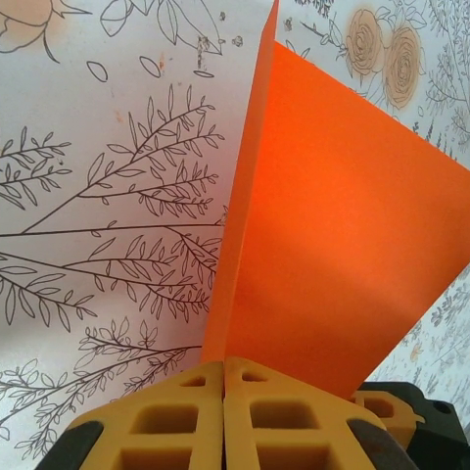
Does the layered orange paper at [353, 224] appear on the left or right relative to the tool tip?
My answer: right.

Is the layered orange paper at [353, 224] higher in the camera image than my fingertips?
Yes.

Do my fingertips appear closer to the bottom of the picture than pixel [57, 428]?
No.

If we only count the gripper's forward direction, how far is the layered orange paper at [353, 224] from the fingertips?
That'd be 29mm.

